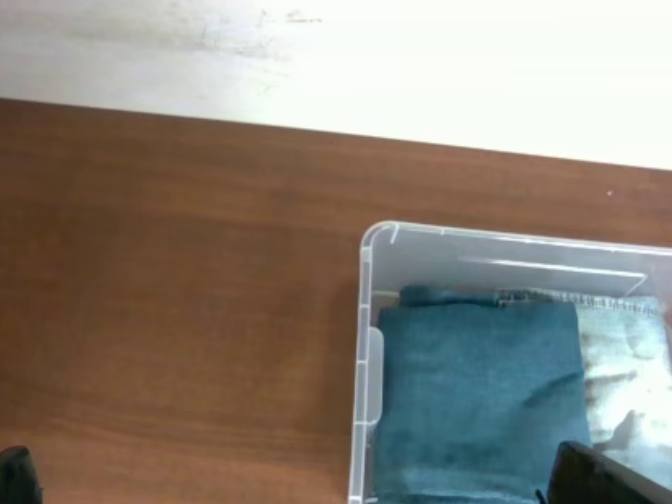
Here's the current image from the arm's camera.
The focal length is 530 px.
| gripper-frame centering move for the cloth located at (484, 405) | 165 millimetres right, then 234 millimetres down |
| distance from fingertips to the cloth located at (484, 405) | 423 millimetres |
